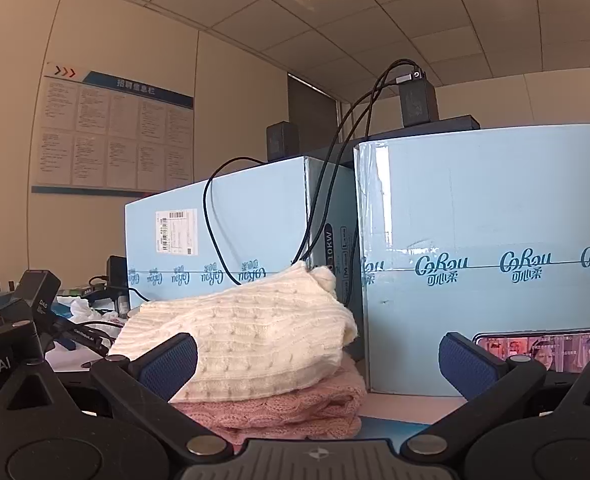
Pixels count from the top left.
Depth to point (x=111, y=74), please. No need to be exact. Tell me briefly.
It's 2.1 m away.
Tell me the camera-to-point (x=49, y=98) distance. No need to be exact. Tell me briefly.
Close to 1.7 m.
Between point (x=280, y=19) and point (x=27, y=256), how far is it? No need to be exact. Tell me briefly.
approx 2.4 m
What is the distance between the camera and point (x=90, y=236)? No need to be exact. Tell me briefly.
Maybe 2.0 m.
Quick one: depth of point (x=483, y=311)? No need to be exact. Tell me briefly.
It's about 0.3 m away.
